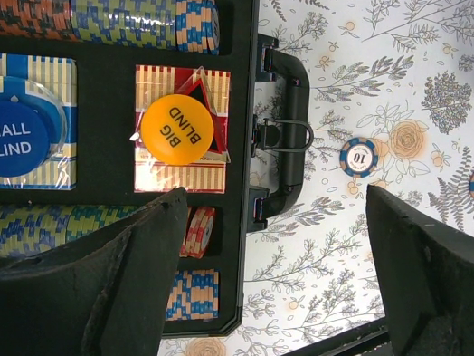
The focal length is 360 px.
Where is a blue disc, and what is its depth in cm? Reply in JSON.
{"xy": [16, 131], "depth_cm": 22.3}
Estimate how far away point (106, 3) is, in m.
0.23
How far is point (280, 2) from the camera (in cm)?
32.2
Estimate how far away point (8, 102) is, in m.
0.22
